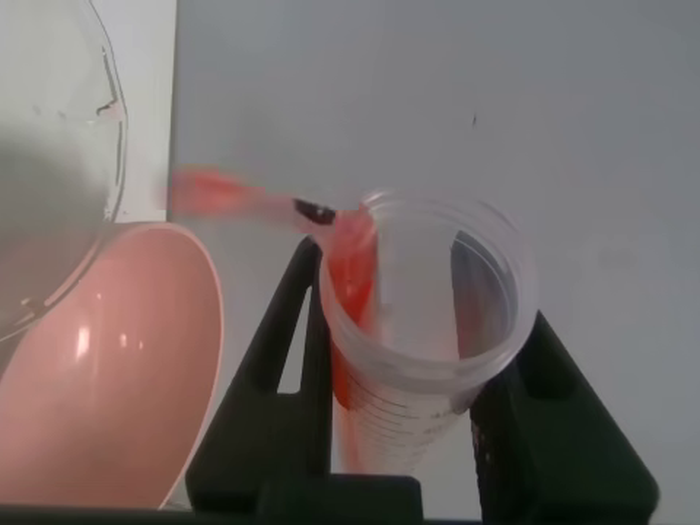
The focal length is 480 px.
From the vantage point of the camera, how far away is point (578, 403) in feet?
0.251

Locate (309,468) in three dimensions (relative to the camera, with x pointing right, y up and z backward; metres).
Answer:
(-0.006, -0.030, -0.068)

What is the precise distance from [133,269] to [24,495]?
0.363 ft

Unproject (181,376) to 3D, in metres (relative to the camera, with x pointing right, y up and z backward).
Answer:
(-0.096, -0.065, -0.269)

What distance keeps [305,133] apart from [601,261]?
19.7cm

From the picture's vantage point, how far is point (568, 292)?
11.26 inches

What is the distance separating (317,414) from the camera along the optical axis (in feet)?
0.249

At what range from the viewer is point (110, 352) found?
9.84 inches

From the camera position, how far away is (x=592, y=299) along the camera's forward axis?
0.931 ft

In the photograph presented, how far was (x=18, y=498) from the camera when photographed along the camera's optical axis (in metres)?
0.206

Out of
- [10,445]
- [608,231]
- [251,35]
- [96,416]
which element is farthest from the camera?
[251,35]

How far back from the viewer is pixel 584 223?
27.6cm

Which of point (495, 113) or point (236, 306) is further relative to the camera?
point (236, 306)

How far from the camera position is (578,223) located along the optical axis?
277 mm

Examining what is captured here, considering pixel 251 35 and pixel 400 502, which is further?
pixel 251 35

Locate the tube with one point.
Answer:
[425, 343]

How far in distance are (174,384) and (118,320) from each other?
0.159ft

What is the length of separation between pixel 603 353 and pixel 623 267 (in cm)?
5.5
